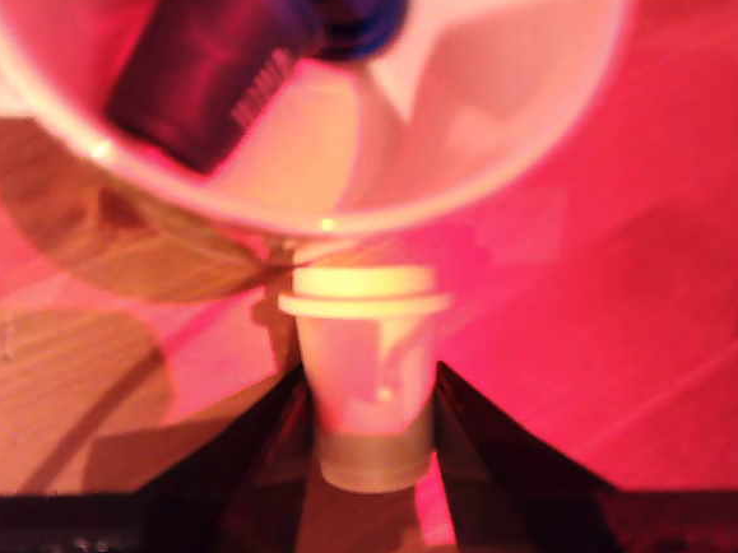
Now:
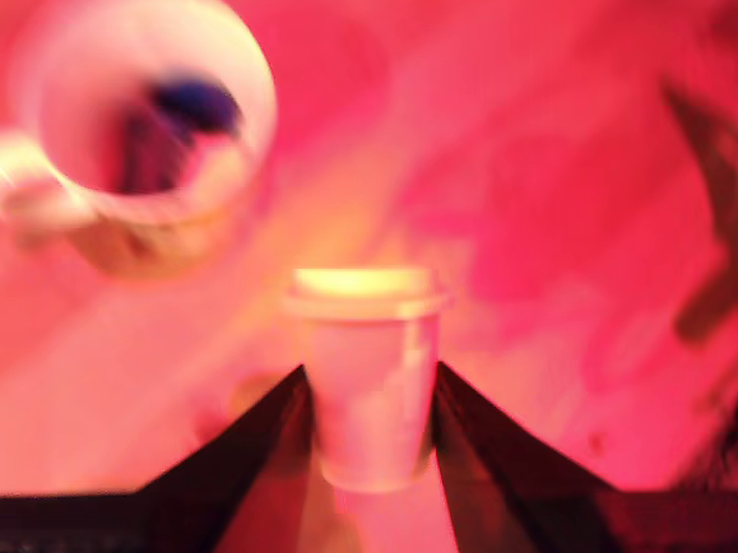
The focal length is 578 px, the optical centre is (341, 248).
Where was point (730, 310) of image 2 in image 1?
out of view
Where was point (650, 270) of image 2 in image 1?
out of view
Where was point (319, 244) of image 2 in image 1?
hidden
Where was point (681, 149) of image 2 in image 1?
out of view
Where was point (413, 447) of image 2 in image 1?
moved
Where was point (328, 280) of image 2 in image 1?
moved
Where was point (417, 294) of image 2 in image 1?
moved
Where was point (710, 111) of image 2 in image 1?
out of view
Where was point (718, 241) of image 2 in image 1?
out of view
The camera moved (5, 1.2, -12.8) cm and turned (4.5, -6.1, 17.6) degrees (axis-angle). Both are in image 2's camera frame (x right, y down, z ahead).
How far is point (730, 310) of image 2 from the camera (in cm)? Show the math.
Same point in image 1: out of view, so can't triangulate
Estimated depth ≈ 27.7 cm
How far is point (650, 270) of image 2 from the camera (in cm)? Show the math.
Same point in image 1: out of view, so can't triangulate
Estimated depth ≈ 27.9 cm
